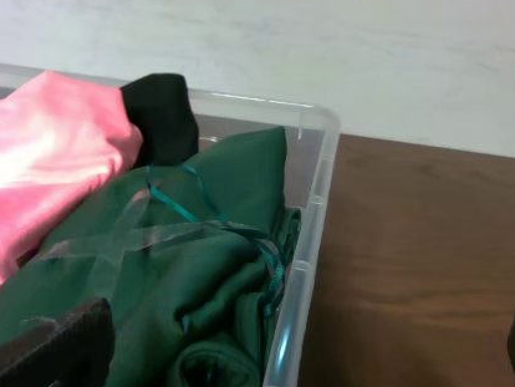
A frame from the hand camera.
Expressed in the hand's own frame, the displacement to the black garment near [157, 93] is 12 cm to the left, 1 cm up and 24 cm forward.
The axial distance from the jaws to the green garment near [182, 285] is 3 cm.
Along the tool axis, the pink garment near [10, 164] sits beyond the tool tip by 13 cm.
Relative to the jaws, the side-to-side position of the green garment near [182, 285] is 4 cm to the left.
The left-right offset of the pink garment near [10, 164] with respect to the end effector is 16 cm to the left.
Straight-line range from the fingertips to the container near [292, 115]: 25 cm.
